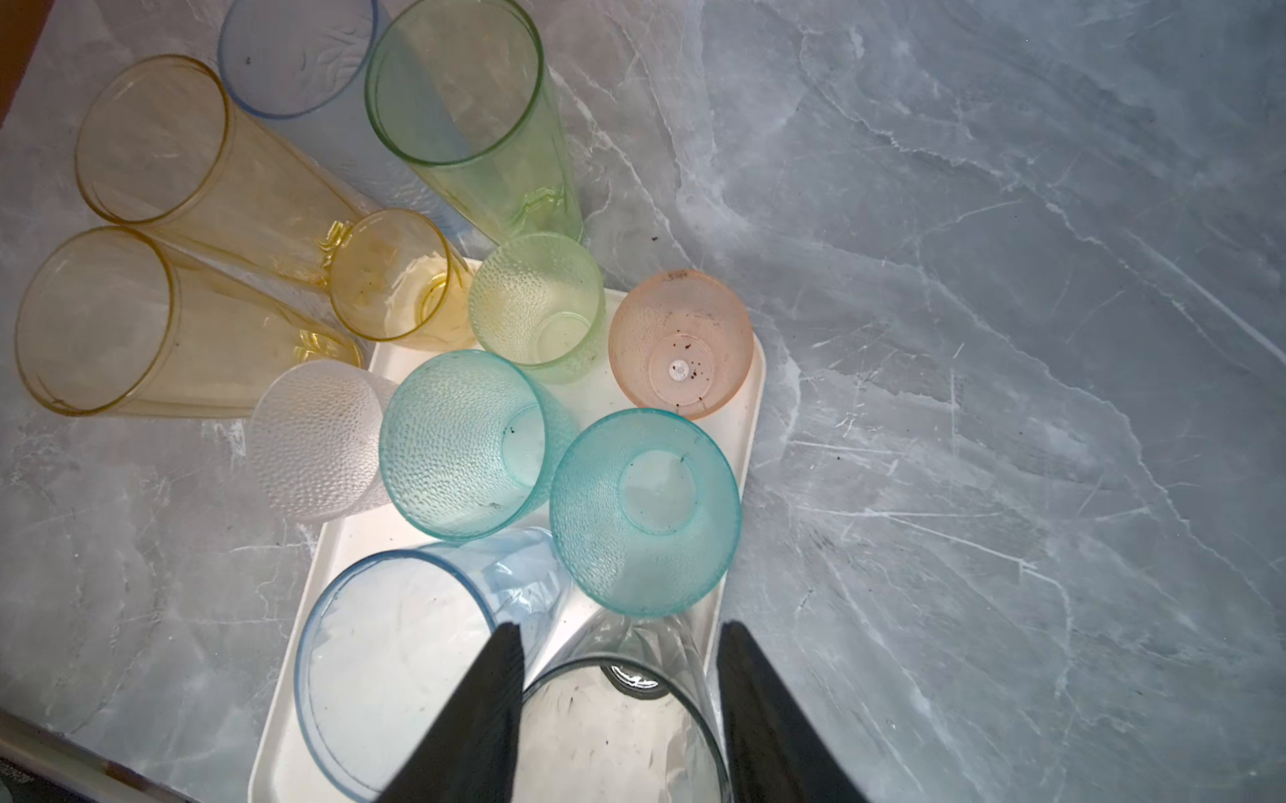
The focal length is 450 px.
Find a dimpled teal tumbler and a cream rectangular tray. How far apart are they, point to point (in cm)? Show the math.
Dimpled teal tumbler: at (645, 503), depth ≈ 18.8 cm
Cream rectangular tray: at (288, 779), depth ≈ 30.2 cm
Difference in the image plane ≈ 30.8 cm
Depth difference = 30.2 - 18.8 = 11.4 cm
Total distance = √(difference in the image plane² + depth difference²) = √(30.8² + 11.4²) = 32.8 cm
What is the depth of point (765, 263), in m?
0.314
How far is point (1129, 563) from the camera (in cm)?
26.4
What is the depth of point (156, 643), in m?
0.330
